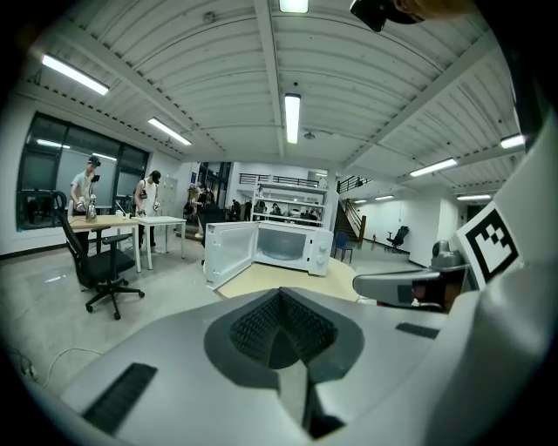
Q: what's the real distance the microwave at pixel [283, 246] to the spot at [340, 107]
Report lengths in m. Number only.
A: 2.33
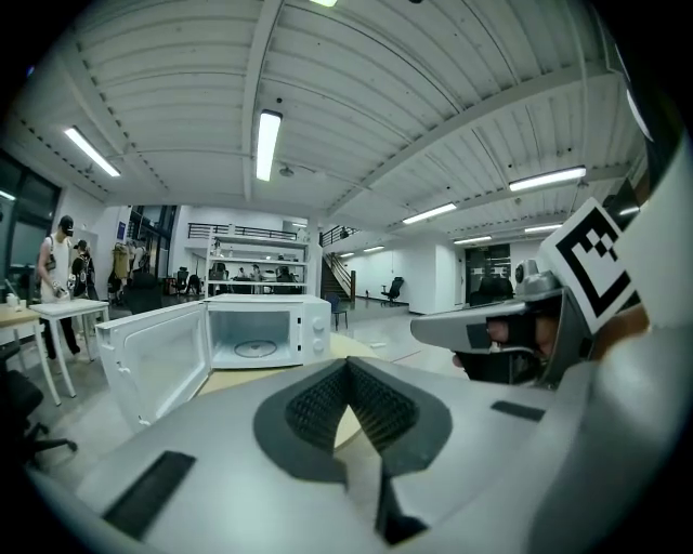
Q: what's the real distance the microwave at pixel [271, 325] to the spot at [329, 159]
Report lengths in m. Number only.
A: 2.48
